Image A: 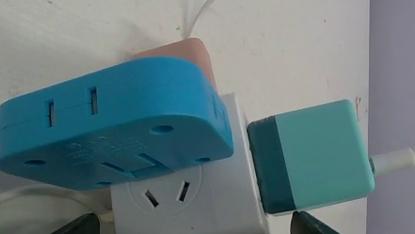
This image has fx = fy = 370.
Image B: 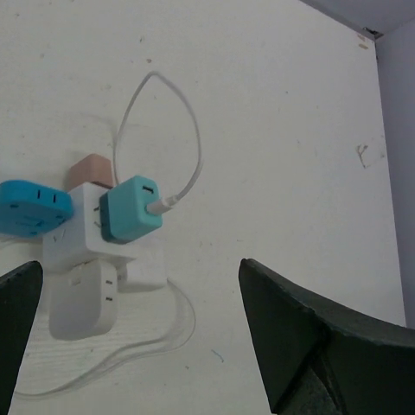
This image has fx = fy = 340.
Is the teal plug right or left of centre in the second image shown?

left

